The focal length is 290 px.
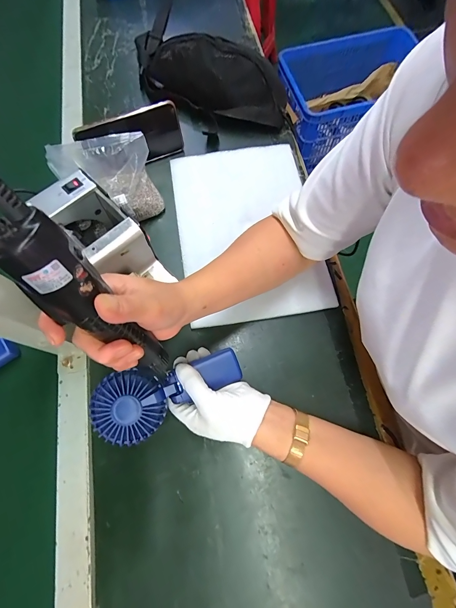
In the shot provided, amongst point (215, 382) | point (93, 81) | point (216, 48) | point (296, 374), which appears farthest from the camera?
point (93, 81)

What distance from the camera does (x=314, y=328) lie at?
424 millimetres

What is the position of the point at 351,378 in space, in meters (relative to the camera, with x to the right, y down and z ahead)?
(0.170, 0.103, 0.397)

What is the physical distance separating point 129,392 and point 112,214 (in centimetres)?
22.1

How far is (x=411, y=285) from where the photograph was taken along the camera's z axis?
237mm

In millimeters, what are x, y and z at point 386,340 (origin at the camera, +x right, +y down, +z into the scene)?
(145, 34, 264)

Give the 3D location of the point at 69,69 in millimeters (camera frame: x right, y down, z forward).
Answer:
(-330, -487, 597)

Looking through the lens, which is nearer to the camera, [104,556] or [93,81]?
[104,556]

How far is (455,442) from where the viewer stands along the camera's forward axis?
21.5 centimetres

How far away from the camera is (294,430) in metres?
0.32

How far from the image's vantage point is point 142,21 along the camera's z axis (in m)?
0.67

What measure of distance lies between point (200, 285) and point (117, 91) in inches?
21.64

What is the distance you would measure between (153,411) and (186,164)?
42.2 cm

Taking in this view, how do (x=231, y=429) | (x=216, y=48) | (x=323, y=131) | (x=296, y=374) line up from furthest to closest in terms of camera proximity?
1. (x=323, y=131)
2. (x=216, y=48)
3. (x=296, y=374)
4. (x=231, y=429)

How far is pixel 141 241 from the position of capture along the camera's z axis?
329 mm

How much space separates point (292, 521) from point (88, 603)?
24.0 cm

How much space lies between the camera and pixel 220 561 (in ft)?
1.09

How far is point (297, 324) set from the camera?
16.73 inches

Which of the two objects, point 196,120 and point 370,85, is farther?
point 370,85

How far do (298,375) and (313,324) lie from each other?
0.08 m

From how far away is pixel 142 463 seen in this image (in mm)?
366

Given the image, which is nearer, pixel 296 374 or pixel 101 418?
pixel 101 418

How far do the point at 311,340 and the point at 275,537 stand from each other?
24.4 cm
